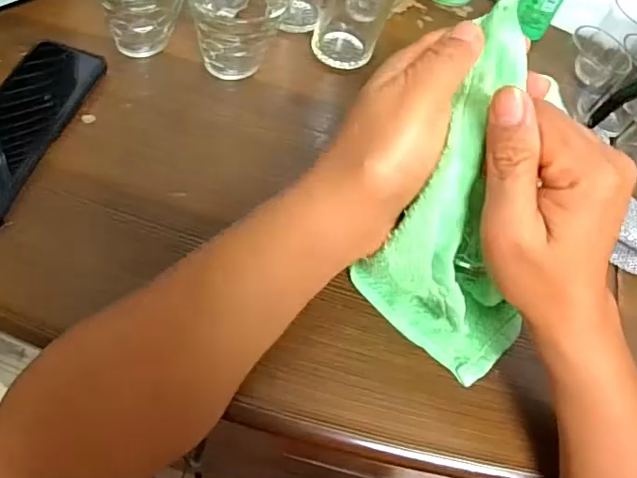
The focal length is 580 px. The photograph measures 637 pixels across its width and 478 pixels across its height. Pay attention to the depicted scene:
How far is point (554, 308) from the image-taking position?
0.27 m

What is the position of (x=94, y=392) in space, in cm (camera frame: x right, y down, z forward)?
(-11.4, 7.3, 26.4)

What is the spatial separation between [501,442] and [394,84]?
0.23 m

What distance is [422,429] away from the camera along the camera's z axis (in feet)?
1.12

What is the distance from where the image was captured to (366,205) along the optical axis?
0.28 metres

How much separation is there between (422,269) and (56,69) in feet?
1.40

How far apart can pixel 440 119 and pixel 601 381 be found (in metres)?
0.16

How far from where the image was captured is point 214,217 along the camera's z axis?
38.4 cm

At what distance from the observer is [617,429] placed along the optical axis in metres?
0.27

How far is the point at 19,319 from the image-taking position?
33.4 centimetres

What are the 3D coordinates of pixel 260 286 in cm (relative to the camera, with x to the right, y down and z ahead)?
(-2.9, 2.3, 28.4)

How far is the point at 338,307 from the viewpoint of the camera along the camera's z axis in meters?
0.37

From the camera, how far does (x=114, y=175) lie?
38.0 cm

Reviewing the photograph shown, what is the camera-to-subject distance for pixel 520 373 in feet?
1.21

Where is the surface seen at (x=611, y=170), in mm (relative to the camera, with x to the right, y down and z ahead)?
(133, -33, 239)
